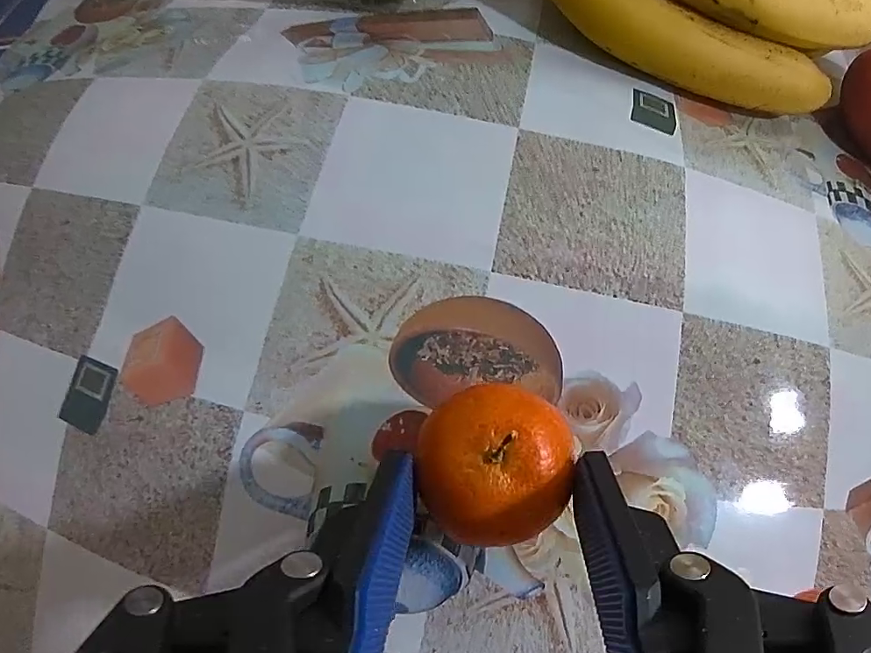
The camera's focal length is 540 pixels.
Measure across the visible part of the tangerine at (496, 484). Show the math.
Actual size ≈ 3.8 cm
Opposite edges: (496, 383), (496, 545)
Size in pixels = 545 - 383 = 162 px
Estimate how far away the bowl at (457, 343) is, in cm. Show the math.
Actual size ≈ 5.2 cm
Opposite edges: (389, 353), (556, 347)
Size in pixels = sqrt((556 - 389)^2 + (353 - 347)^2) = 167 px
Distance from the camera = focal length * actual size / size in pixels = 540 * 5.2 / 167 = 16.8 cm
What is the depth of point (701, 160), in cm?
20.1
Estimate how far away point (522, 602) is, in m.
0.14
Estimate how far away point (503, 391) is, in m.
0.12
